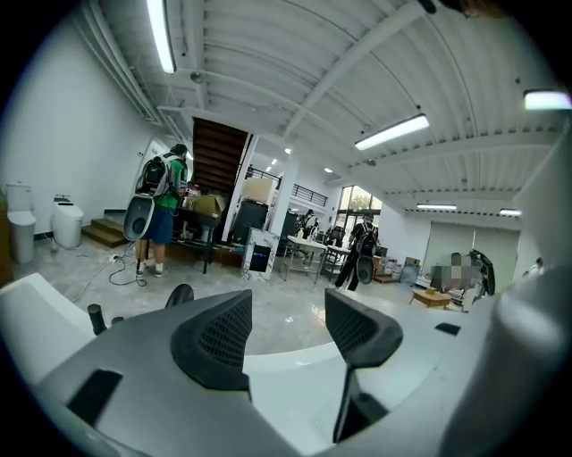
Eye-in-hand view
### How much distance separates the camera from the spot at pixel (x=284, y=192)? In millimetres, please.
2599

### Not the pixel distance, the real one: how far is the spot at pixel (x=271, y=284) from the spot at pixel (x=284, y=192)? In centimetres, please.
171.1

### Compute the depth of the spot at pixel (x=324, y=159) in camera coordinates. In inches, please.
113.6

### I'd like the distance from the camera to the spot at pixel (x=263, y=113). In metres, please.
2.054

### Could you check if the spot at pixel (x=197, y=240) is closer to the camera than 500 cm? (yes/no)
yes

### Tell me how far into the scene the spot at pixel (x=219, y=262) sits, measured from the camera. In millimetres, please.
2244

